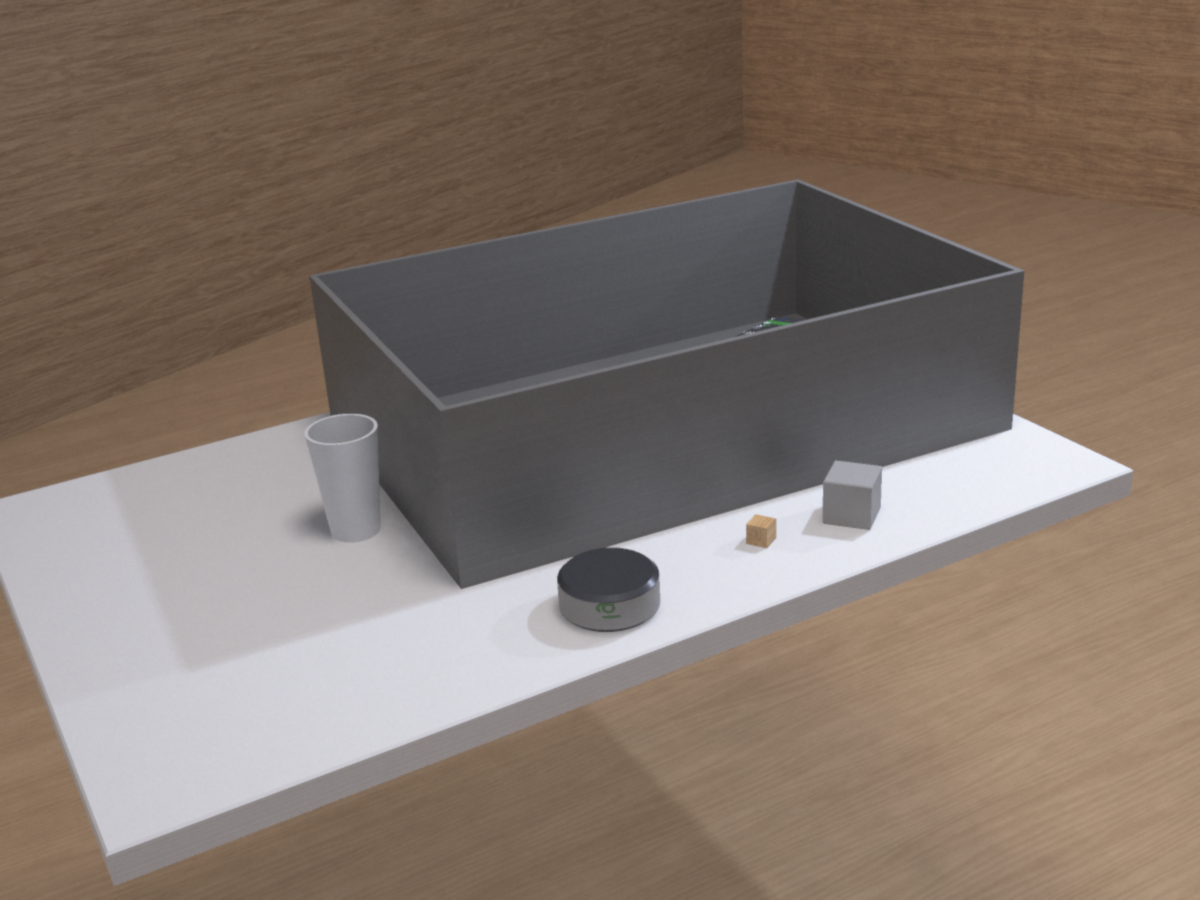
[request] Is the cup @ (347,474) nearer the camera than the point at (587,249), or is it the reverse?
[reply] cup @ (347,474)
[request] Which is farther out, the block @ (761,531) or the point at (517,292)?
[reply] point at (517,292)
[request] Camera-to-point at (473,426) range (cm)? Digits only.
[reply] 119
[request] Of the point at (707,414) and the point at (455,813), which one is farther from the camera?
[reply] point at (455,813)
[request] From where this photo was taken, how far away is the can @ (609,589) (cm)? Digits only.
[reply] 116
[request] Need depth of the point at (1036,257) from the camera. Answer in cm. Digits only.
[reply] 438
[request] Tell me the distance from the viewpoint to the point at (944,739). Answer in cm. Digits only.
[reply] 232
